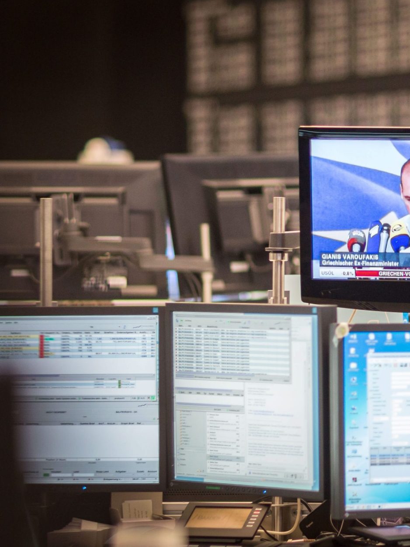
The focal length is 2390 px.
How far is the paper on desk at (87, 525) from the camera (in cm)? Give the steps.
Edge pixels: (62, 527), (111, 527)
True size ≈ 9.2 cm
Size in the image = 111 - 62 = 49 px
Depth = focal length * true size / size in the image = 2390 * 9.2 / 49 = 448.7 cm
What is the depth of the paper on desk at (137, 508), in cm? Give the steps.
Edge pixels: (121, 510), (152, 509)
True size ≈ 5.9 cm
Size in the image = sqrt((152 - 121)^2 + (510 - 509)^2) = 31 px
Depth = focal length * true size / size in the image = 2390 * 5.9 / 31 = 454.9 cm
